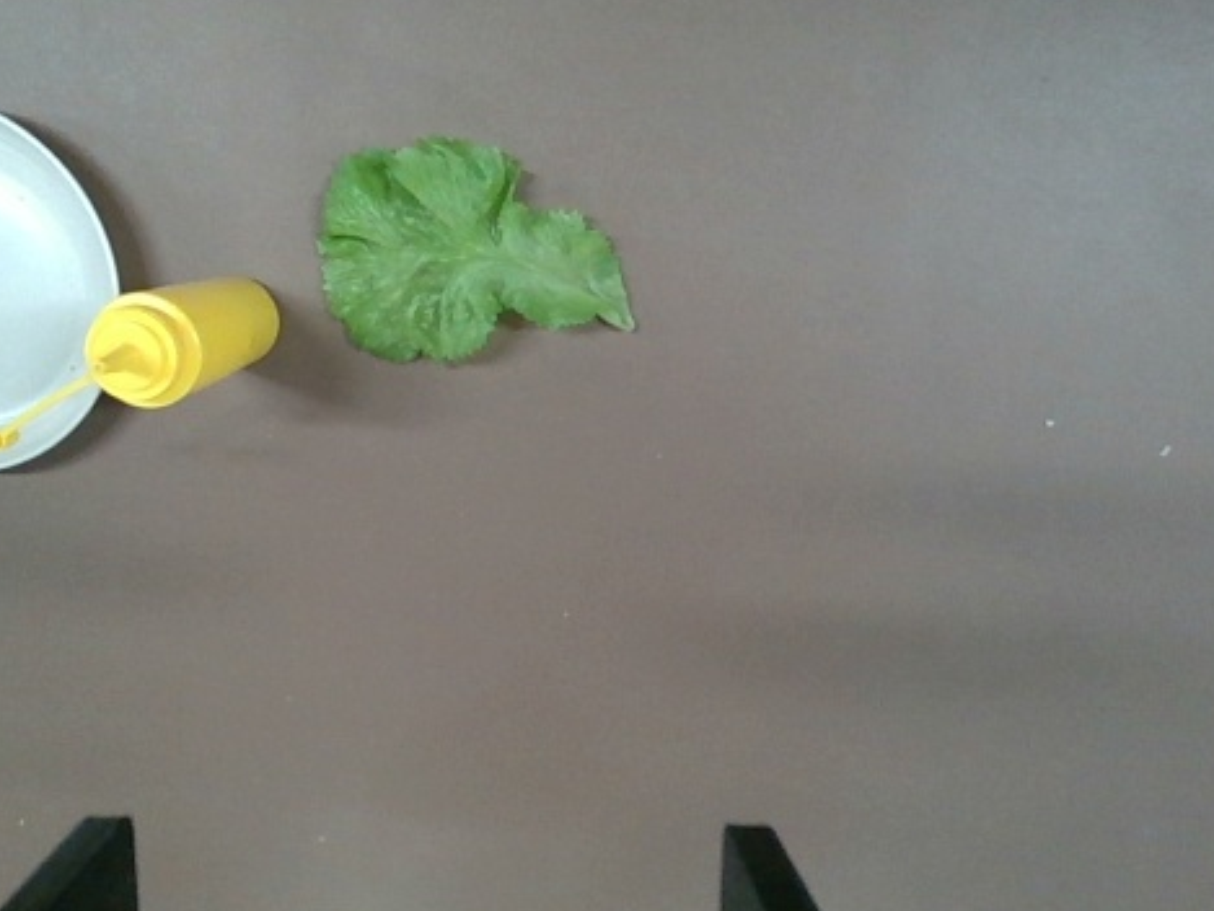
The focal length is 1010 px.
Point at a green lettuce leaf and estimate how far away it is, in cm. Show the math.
Position in the image: (430, 247)
Opposite edges: (324, 271), (586, 224)
Apparent span = √((586 − 324)² + (271 − 224)²) = 266 px
True span ≈ 14.0 cm
Depth = focal length × true span / apparent span = 1010 × 14.0 / 266 = 53.2 cm
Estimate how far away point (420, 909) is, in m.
0.630
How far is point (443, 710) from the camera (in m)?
0.595
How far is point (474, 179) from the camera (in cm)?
49.8
